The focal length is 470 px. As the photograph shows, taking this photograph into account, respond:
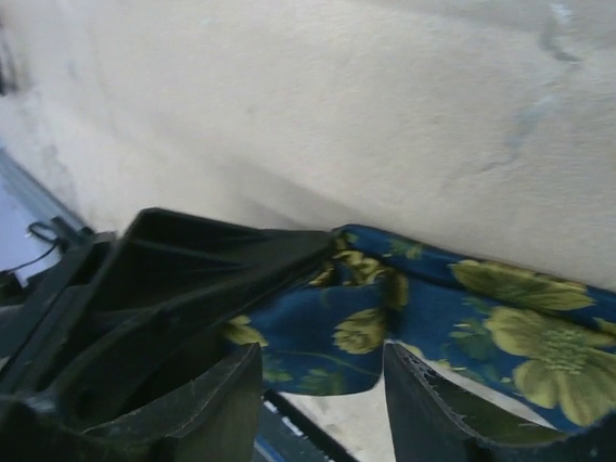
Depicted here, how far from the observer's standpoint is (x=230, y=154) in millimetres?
246

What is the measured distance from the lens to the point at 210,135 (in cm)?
25.1

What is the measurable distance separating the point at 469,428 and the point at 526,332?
8.7 centimetres

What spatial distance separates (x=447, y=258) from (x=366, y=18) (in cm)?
8.5

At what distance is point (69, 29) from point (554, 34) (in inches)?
12.56

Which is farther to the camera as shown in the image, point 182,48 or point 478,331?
point 182,48

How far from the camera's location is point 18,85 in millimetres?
473

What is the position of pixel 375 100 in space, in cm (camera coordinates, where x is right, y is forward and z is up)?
(2.4, 16.3, 4.5)

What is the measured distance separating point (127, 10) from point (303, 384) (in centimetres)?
21.8

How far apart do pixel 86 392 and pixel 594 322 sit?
144 millimetres

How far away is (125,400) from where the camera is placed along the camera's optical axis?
0.470ft

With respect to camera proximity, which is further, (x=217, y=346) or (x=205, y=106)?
(x=205, y=106)

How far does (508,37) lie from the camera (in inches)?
4.81

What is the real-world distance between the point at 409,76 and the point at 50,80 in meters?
0.36

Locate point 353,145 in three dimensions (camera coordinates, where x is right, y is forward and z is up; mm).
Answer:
(17, 180, 33)

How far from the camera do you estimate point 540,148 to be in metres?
0.13

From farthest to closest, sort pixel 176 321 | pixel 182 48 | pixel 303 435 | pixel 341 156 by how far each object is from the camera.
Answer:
pixel 303 435 > pixel 182 48 > pixel 341 156 > pixel 176 321

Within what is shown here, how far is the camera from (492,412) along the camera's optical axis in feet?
0.27

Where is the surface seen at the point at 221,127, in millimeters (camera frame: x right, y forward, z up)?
(-43, 240, 52)

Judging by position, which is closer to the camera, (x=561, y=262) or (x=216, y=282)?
(x=561, y=262)

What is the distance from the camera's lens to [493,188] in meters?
0.14

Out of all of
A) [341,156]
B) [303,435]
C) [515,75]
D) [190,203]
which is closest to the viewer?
[515,75]

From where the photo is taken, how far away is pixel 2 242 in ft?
2.42
